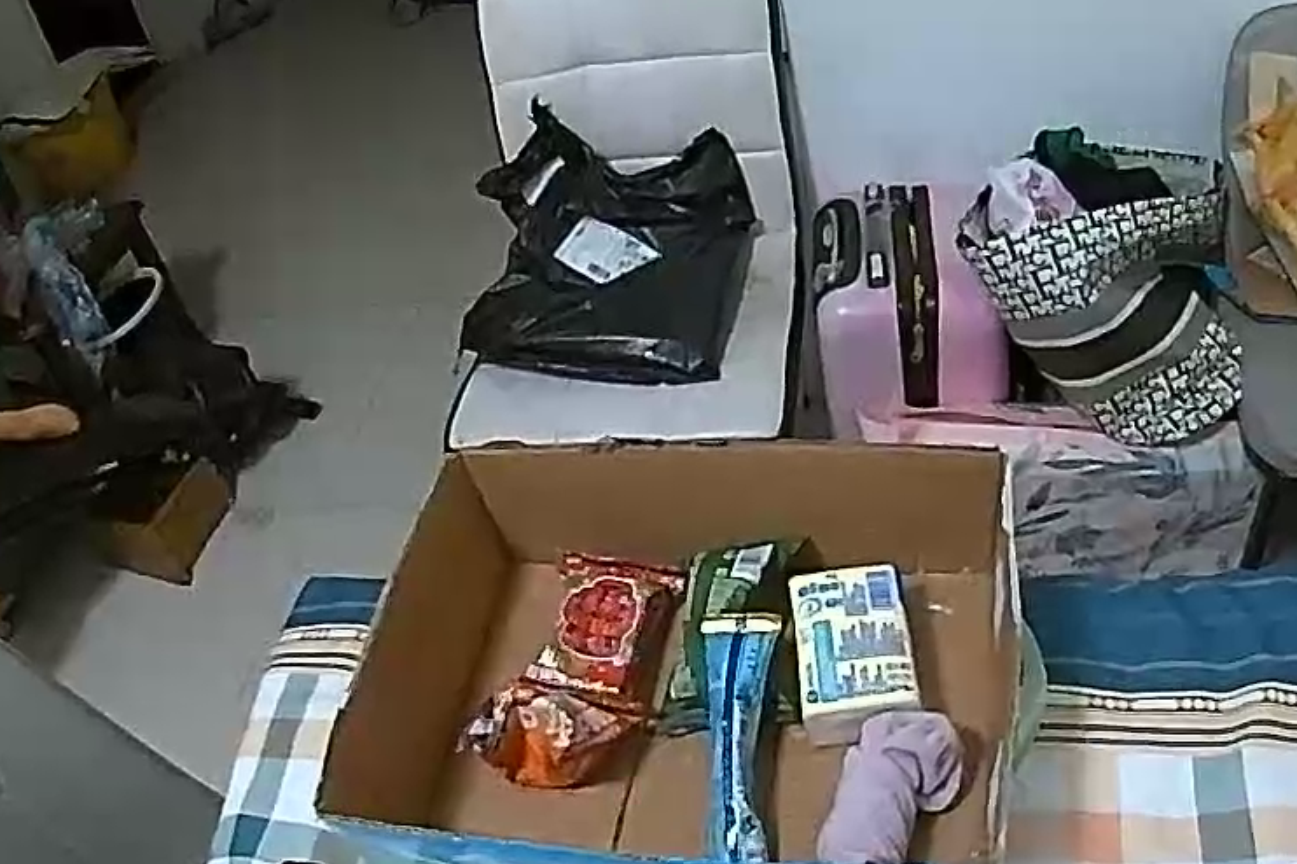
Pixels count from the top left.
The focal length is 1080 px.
Q: Which side, left or right, should the arm veer to deliberately nudge the pink suitcase @ <899, 312>?
A: right
Q: Would rotating the camera to the left push the tissue pack further from the centre of view?
A: yes
